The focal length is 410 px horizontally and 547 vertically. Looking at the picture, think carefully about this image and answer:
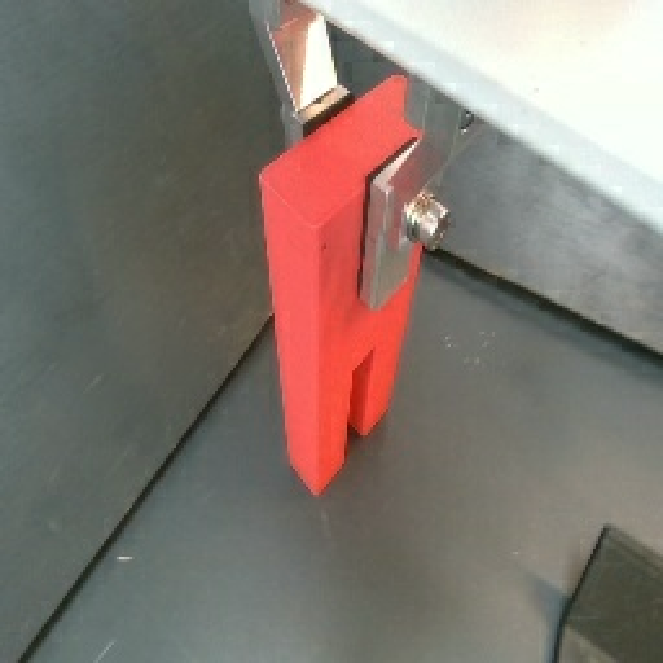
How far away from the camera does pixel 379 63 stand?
0.319 metres

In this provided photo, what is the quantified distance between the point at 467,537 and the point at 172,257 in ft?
0.672

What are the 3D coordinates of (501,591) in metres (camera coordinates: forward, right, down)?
(0.200, 0.088, 0.096)

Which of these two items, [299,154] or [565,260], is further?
[565,260]

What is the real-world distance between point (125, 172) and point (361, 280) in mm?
159

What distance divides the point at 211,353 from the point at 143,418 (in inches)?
1.90

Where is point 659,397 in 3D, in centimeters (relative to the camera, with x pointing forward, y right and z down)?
(24.9, 20.8, 2.9)

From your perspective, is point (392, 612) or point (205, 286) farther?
point (205, 286)

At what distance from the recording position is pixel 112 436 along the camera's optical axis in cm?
21.6

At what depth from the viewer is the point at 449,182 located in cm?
30.3

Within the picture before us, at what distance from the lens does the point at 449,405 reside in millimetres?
252

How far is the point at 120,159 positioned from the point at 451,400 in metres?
0.224

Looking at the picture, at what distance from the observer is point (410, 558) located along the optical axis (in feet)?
0.688

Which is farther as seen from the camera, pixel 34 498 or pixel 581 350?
pixel 581 350

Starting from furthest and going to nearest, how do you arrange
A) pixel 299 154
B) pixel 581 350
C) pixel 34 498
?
pixel 581 350 → pixel 34 498 → pixel 299 154

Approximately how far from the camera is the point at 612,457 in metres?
0.231

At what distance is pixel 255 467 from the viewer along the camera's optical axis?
0.778 ft

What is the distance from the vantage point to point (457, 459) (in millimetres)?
235

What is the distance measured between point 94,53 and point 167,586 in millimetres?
221

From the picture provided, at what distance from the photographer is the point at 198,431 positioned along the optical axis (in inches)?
9.81

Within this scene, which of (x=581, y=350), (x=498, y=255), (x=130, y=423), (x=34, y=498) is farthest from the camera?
(x=498, y=255)

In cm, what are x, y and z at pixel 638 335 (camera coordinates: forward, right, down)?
(25.5, 20.0, 0.1)
